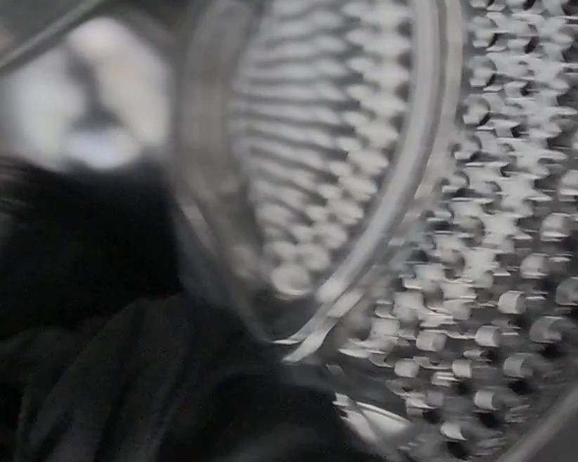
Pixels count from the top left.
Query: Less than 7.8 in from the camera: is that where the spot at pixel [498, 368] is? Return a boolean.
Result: False
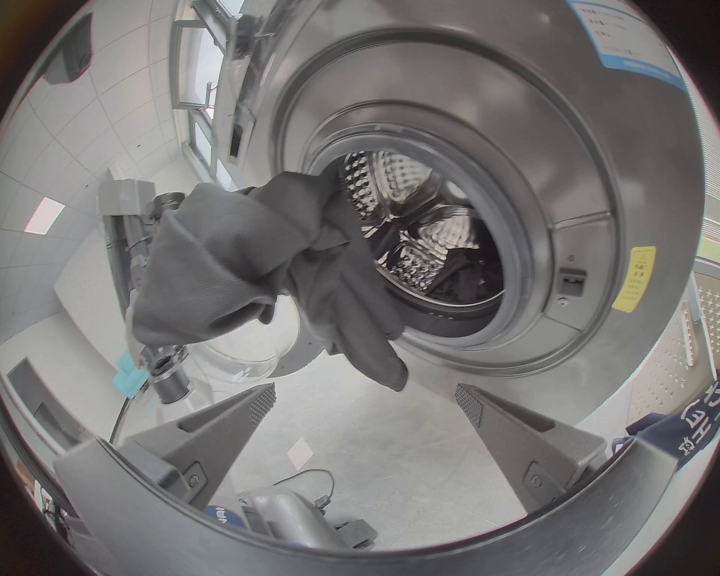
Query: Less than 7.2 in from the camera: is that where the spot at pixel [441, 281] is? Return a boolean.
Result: False
